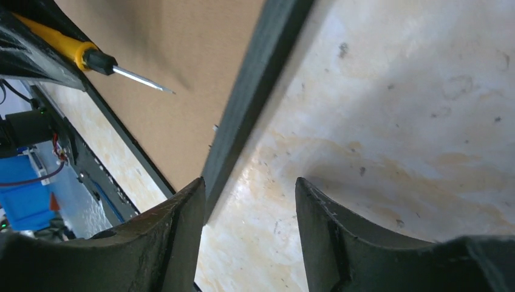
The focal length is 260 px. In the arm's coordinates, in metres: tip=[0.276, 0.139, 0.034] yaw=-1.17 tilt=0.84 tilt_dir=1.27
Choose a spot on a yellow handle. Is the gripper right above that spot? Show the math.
Yellow handle: pixel (70, 47)
Going straight down, the gripper lands at: (274, 170)
Error right in the picture: about -0.124 m
Error up in the picture: about 0.072 m
Picture right, in the arm's axes = (cos(yaw), sin(yaw)) = (cos(-1.17), sin(-1.17)) = (0.390, -0.921)
Picture up, in the arm's axes = (-sin(yaw), cos(yaw)) = (0.921, 0.390)
Move = error right * picture right + error up * picture up = -0.124 * (0.390, -0.921) + 0.072 * (0.921, 0.390) = (0.018, 0.142) m
New position = tip + move = (0.276, 0.139) + (0.018, 0.142) = (0.294, 0.281) m
Distance to move = sqrt(0.018^2 + 0.142^2) = 0.143 m
Lined up (within 0.02 m)? 0.143 >= 0.02, so no
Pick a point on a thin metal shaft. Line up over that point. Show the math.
Thin metal shaft: pixel (129, 74)
Going straight down, the gripper lands at: (274, 170)
Error right in the picture: about -0.098 m
Error up in the picture: about 0.054 m
Picture right, in the arm's axes = (cos(yaw), sin(yaw)) = (cos(-1.17), sin(-1.17)) = (0.390, -0.921)
Picture up, in the arm's axes = (-sin(yaw), cos(yaw)) = (0.921, 0.390)
Move = error right * picture right + error up * picture up = -0.098 * (0.390, -0.921) + 0.054 * (0.921, 0.390) = (0.012, 0.111) m
New position = tip + move = (0.276, 0.139) + (0.012, 0.111) = (0.288, 0.250) m
Distance to move = sqrt(0.012^2 + 0.111^2) = 0.112 m
Lined up before moving (within 0.02 m)? 0.112 >= 0.02, so no
